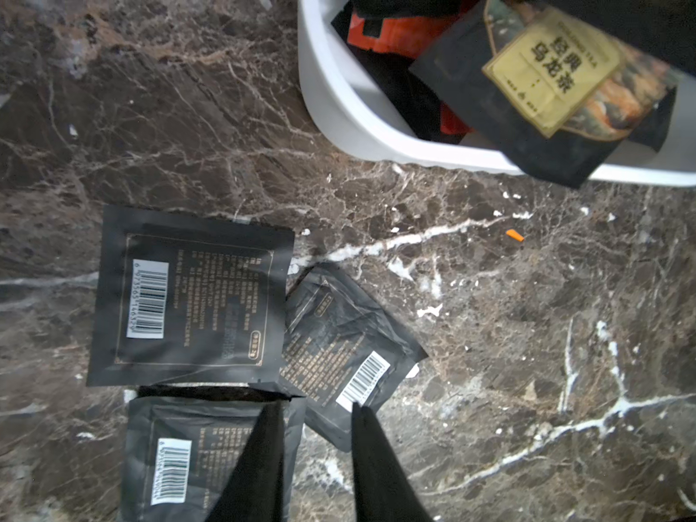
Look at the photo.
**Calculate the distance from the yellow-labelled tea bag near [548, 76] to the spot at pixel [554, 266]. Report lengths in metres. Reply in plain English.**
Straight line: 0.144 meters.

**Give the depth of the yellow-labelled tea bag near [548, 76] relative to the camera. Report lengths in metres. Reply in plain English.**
Approximately 0.124 meters.

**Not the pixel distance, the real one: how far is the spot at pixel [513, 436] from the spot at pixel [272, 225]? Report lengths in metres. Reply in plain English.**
Estimated: 0.229 meters.

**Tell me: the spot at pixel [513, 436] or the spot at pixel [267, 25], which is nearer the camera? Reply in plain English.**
Pretty sure it's the spot at pixel [267, 25].

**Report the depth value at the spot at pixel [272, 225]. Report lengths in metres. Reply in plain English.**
Looks like 0.155 meters.

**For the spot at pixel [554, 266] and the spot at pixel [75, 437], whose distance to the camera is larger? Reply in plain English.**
The spot at pixel [554, 266] is the more distant one.

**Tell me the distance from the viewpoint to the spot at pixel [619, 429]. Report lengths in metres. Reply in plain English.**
Maybe 0.272 meters.

